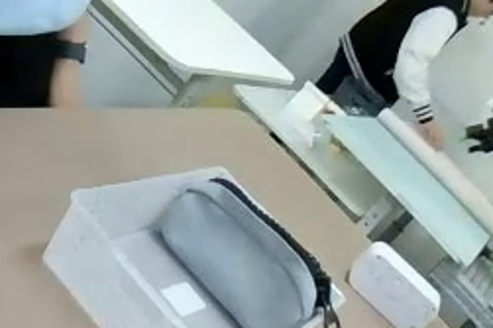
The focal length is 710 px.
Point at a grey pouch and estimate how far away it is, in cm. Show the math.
Position in the image: (246, 260)
Edges: (183, 191), (304, 323)
Size in pixels = √((304 - 183)² + (323 - 191)²) = 179 px
True size ≈ 18.7 cm
Distance = focal length · true size / size in pixels = 710 · 18.7 / 179 = 74.2 cm
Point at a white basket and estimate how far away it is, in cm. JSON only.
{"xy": [107, 250], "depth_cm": 57.9}
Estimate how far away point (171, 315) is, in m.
0.559
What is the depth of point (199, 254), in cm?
74.8
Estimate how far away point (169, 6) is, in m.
1.536
